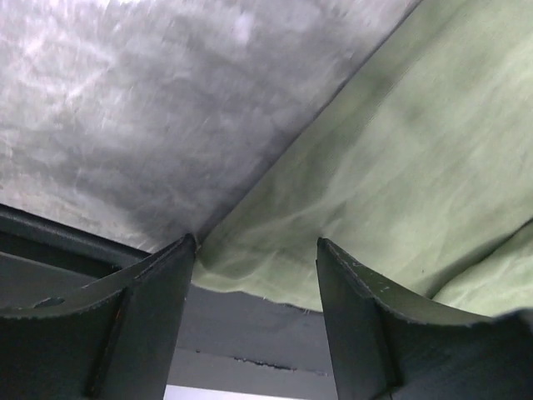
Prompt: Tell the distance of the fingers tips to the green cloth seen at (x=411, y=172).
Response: I estimate 7.6 cm.

